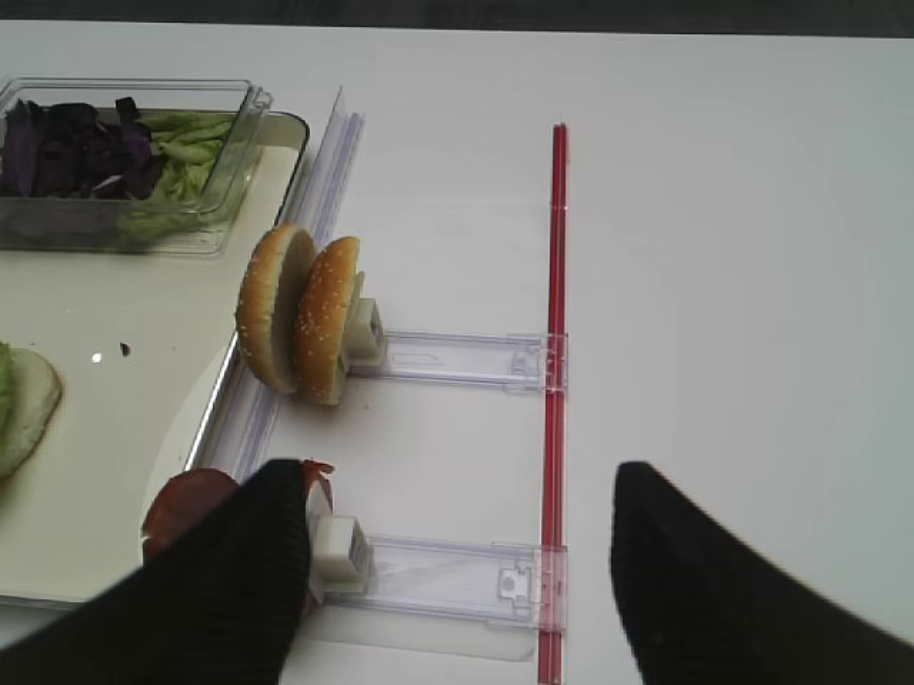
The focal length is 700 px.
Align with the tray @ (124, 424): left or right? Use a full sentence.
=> To center on the tray @ (124, 424), the arm must translate left.
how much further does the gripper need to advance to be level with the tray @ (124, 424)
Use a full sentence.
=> To be level with the tray @ (124, 424), the gripper must still advance 9.8 inches.
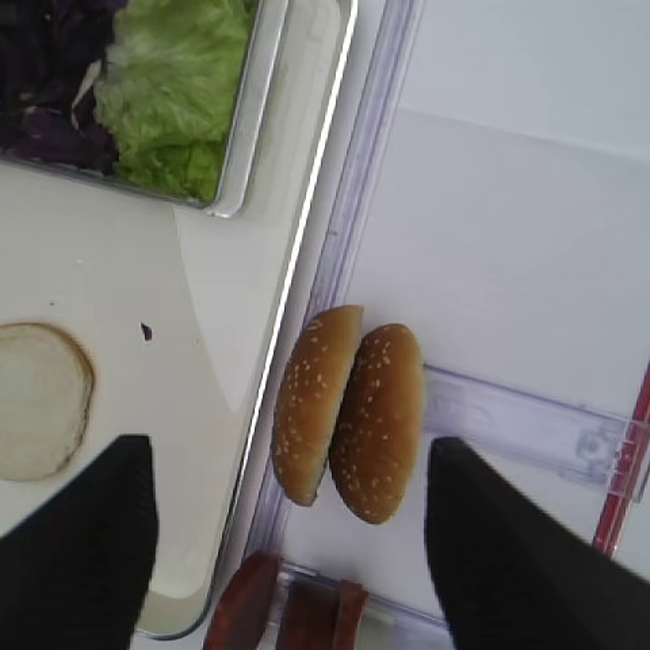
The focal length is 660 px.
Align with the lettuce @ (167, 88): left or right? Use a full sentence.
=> To center on the lettuce @ (167, 88), the arm must translate left.
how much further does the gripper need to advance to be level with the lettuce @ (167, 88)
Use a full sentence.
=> To be level with the lettuce @ (167, 88), the gripper must still advance 9.8 inches.
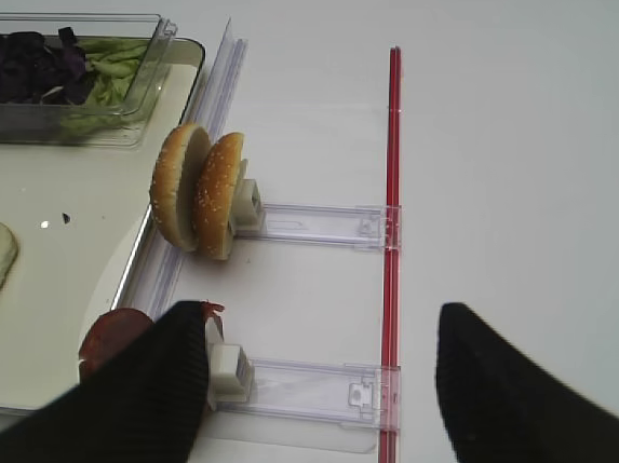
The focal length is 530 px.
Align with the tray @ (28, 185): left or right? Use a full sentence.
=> To center on the tray @ (28, 185), the arm must translate left.
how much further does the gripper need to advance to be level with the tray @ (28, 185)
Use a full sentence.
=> To be level with the tray @ (28, 185), the gripper must still advance 12.8 inches.
